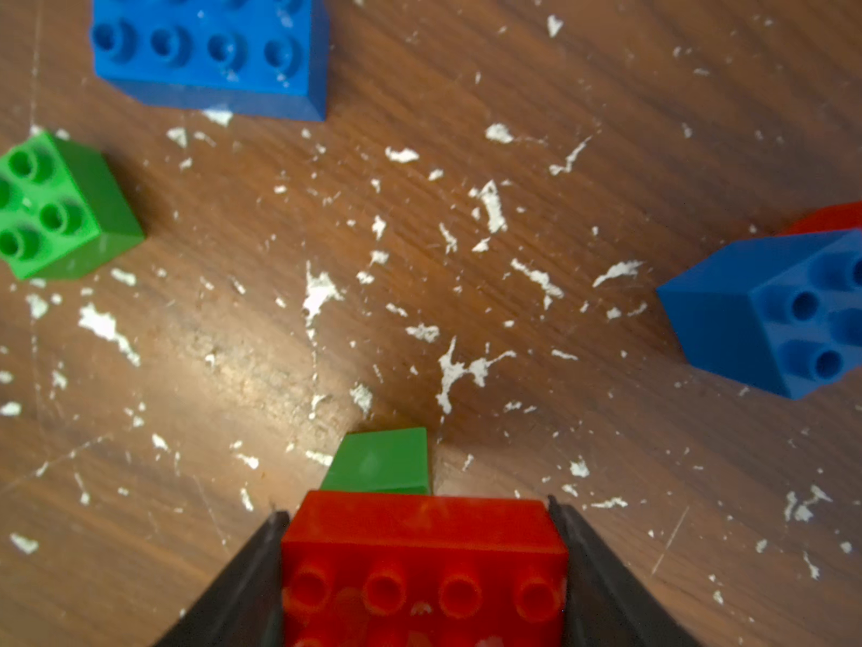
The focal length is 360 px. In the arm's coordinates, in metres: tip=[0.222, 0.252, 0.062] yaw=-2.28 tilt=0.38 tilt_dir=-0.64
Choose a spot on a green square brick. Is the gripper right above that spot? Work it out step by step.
Green square brick: pixel (46, 198)
Going straight down, the gripper lands at: (412, 533)
Error right in the picture ≈ -0.113 m
Error up in the picture ≈ 0.085 m
Picture right, in the arm's axes = (cos(yaw), sin(yaw)) = (cos(-2.28), sin(-2.28)) = (-0.651, -0.759)
Picture up, in the arm's axes = (-sin(yaw), cos(yaw)) = (0.759, -0.651)
Move = error right · picture right + error up · picture up = -0.113 · (-0.651, -0.759) + 0.085 · (0.759, -0.651) = (0.138, 0.030) m
Goal = tip + move = (0.222, 0.252) + (0.138, 0.030) = (0.360, 0.282) m
Distance to move = √(0.138² + 0.030²) = 0.141 m
Lined up (within 0.02 m)? 0.141 ≥ 0.02, so no
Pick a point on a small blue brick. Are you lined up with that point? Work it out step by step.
Small blue brick: pixel (779, 311)
Going straight down, the gripper lands at: (412, 533)
Error right in the picture ≈ 0.093 m
Error up in the picture ≈ 0.055 m
Picture right, in the arm's axes = (cos(yaw), sin(yaw)) = (cos(-2.28), sin(-2.28)) = (-0.651, -0.759)
Picture up, in the arm's axes = (-sin(yaw), cos(yaw)) = (0.759, -0.651)
Move = error right · picture right + error up · picture up = 0.093 · (-0.651, -0.759) + 0.055 · (0.759, -0.651) = (-0.019, -0.106) m
Goal = tip + move = (0.222, 0.252) + (-0.019, -0.106) = (0.203, 0.146) m
Distance to move = √((-0.019)² + (-0.106)²) = 0.108 m
Lined up (within 0.02 m)? 0.108 ≥ 0.02, so no
